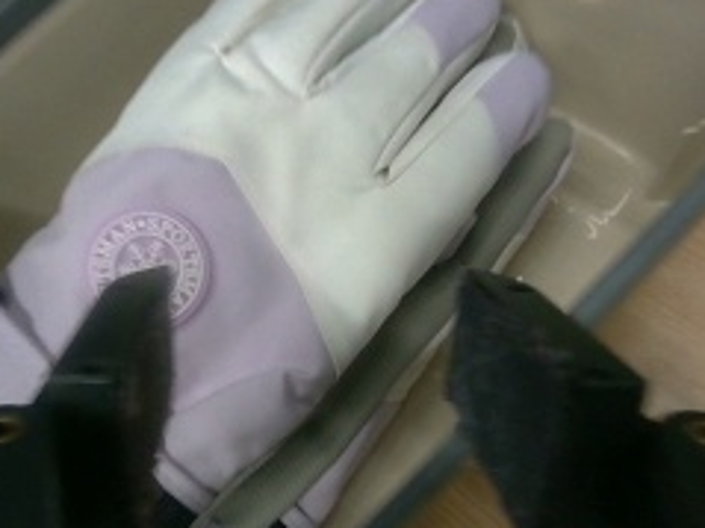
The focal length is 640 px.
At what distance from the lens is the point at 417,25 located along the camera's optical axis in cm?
18.5

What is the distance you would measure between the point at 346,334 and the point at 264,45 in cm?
8.3

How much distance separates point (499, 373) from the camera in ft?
0.299

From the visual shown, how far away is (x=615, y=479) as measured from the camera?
0.078 m

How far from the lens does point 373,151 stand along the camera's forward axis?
0.534 ft

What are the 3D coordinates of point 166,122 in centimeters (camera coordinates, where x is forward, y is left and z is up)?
(16.5, 4.9, 3.7)

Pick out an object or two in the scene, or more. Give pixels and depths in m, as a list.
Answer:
- glove (290, 128): 0.164 m

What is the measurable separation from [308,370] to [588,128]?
0.461 ft

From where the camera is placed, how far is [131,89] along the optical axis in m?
0.240

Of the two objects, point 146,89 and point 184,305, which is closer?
point 184,305

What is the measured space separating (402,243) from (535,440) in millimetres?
82

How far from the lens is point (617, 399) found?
0.245 ft

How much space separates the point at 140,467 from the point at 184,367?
77 millimetres

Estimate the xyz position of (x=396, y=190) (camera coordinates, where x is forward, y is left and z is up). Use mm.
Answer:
(161, -10, 18)

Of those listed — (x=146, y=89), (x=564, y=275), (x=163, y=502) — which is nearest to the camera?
(x=163, y=502)

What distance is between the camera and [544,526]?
0.263ft

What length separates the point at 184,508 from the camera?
13.4 cm
